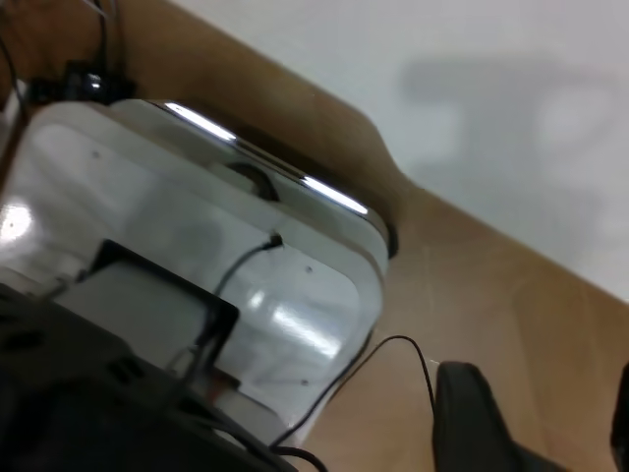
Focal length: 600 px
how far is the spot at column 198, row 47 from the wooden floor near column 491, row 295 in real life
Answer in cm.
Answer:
87.5 centimetres
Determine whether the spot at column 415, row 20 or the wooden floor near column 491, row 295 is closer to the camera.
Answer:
the spot at column 415, row 20
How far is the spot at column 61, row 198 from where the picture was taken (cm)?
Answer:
79.4 centimetres
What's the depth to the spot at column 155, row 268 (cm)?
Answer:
77.6 centimetres
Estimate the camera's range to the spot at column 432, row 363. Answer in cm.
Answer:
144.9 centimetres
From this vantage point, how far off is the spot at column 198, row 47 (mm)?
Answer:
1355 millimetres
